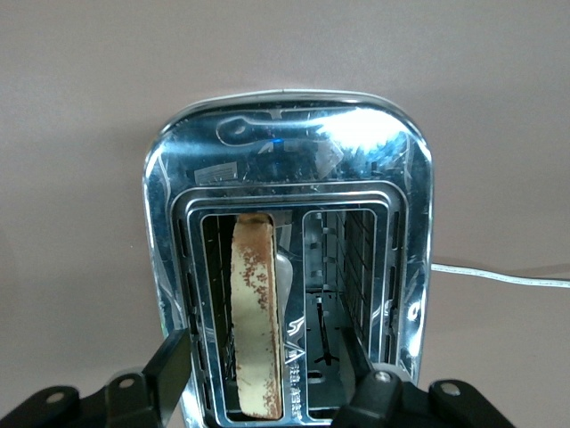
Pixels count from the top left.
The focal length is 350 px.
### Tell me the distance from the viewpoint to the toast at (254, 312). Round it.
0.15 m

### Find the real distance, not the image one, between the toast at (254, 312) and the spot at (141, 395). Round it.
0.06 m

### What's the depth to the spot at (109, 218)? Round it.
0.37 m

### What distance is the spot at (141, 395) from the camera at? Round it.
0.10 m

